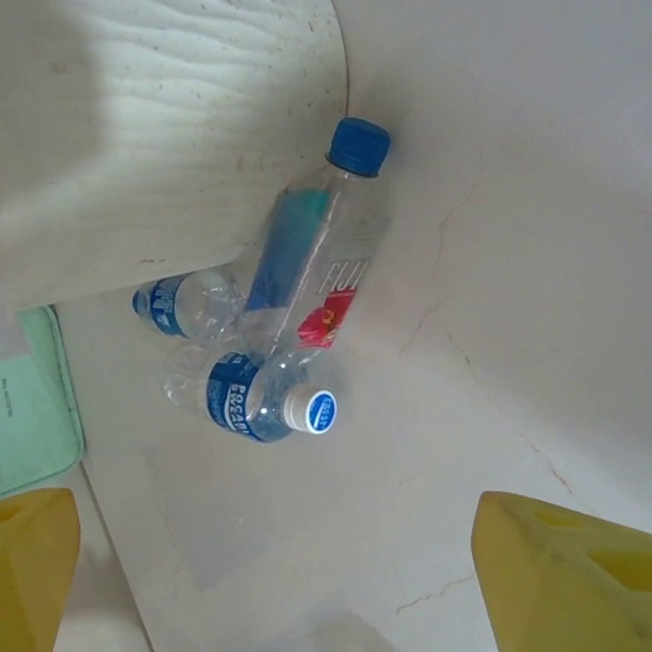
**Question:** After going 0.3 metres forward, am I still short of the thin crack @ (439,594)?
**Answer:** no

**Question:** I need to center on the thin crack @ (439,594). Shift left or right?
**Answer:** right

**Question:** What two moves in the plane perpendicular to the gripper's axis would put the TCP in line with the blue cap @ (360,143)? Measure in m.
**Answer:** right: 0.04 metres / up: 0.03 metres

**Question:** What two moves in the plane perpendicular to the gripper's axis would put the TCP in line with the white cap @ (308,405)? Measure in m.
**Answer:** right: 0.02 metres / down: 0.13 metres

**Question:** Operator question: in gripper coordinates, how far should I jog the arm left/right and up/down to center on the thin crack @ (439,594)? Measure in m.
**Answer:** right: 0.11 metres / down: 0.24 metres

